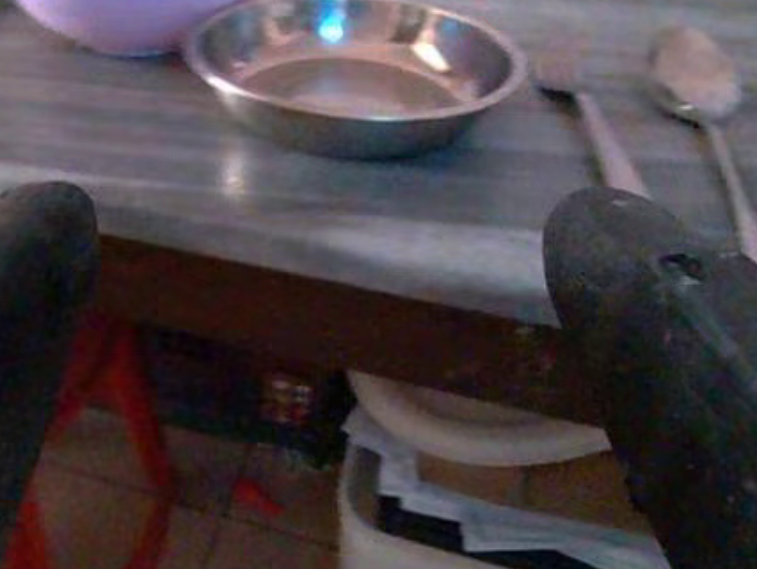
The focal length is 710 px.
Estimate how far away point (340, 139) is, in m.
0.27
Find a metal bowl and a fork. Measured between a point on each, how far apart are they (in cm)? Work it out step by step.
Metal bowl: at (336, 75), depth ≈ 33.5 cm
Fork: at (558, 66), depth ≈ 36.0 cm
Gap in the image plane ≈ 11.4 cm
Depth gap = 36.0 − 33.5 = 2.5 cm
Total distance = √(gap in the image plane² + depth gap²) = √(11.4² + 2.5²) = 11.7 cm
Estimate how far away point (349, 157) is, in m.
0.28
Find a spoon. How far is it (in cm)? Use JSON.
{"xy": [695, 88], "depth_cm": 32.2}
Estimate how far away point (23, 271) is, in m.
0.08
